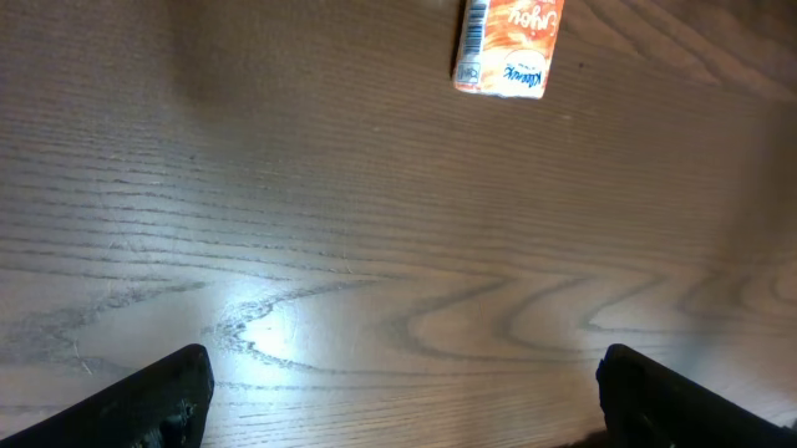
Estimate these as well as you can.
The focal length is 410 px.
How far vertically does the orange box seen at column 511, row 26 sit from the gripper's forward line, in the gripper's own frame?
=> Up by 73mm
Could you work out how far sideways the hand needs to shift to line up with the orange box?
=> Right by 61mm
What forward distance along the tool axis separates the fingertips from the orange box?
=> 175mm
